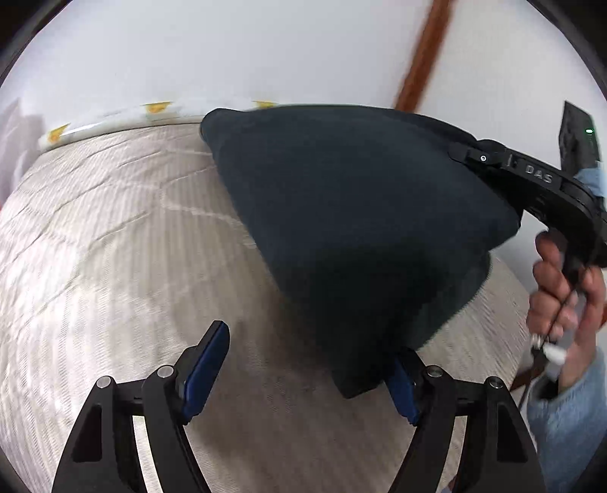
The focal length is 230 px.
1. Tell me the distance from the viewpoint to the point at (x=451, y=329).
[A] 8.0 cm [B] 17.1 cm
B
2. Which one is more distant from the lens: the point at (x=362, y=398) or the point at (x=388, y=85)?
[A] the point at (x=362, y=398) [B] the point at (x=388, y=85)
B
3. what is distance of the point at (x=137, y=129) to the camera
[A] 11.4 cm [B] 19.0 cm [C] 6.8 cm [D] 31.6 cm
D
4. How far does the point at (x=282, y=330) lie from the point of view of this shot?
[A] 21.9 cm [B] 14.1 cm [C] 34.2 cm
B
